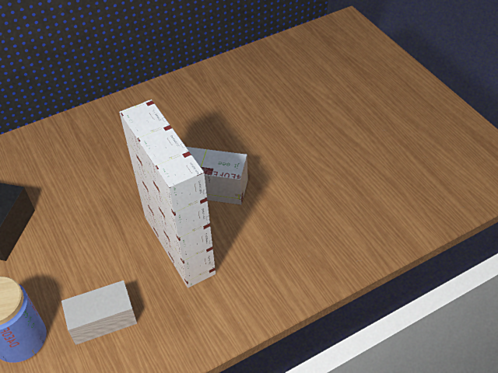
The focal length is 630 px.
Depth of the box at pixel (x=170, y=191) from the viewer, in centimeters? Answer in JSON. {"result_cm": 89.4}
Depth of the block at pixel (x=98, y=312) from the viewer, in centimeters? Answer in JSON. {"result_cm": 101.2}
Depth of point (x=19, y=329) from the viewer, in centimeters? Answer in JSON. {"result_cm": 95.3}
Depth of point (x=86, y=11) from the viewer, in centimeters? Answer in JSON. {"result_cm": 139.5}
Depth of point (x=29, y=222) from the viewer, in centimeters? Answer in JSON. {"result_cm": 119.9}
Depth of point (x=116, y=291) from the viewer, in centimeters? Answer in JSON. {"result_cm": 103.8}
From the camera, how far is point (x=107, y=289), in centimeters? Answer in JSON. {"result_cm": 104.0}
